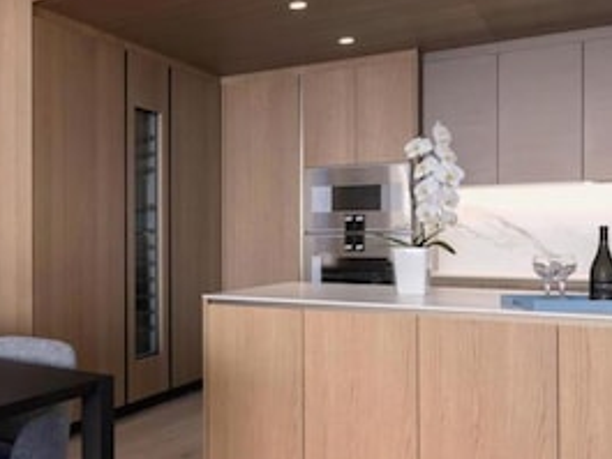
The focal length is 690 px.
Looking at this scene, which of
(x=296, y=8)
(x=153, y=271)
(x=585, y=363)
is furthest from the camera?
(x=153, y=271)

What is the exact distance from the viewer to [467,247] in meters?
5.20

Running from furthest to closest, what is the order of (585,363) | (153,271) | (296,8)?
(153,271), (296,8), (585,363)

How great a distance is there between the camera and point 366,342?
113 inches

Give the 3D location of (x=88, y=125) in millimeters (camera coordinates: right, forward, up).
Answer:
(-1300, 3940, 627)

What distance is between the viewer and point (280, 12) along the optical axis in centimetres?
393

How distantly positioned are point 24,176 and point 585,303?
2.68 metres

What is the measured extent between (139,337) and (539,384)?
2.61 m

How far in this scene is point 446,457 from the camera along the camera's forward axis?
2.76 m

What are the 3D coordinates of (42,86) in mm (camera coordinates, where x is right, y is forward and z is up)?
(-1456, 3593, 801)

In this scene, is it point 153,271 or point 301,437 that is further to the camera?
point 153,271

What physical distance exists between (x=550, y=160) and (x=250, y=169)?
1.98 meters

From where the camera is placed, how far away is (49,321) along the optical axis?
365cm

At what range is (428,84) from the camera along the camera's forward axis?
16.6 feet

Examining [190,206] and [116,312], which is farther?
[190,206]

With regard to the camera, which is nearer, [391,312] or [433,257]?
[391,312]

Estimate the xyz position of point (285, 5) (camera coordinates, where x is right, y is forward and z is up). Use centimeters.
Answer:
(-14, 383, 122)

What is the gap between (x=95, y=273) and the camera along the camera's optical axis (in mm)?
4020

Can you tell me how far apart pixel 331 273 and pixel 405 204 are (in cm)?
70

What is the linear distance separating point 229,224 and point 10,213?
205 centimetres

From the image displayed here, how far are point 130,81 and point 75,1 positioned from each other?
0.84 metres

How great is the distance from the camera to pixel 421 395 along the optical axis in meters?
2.79

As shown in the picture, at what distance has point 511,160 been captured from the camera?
4.87m
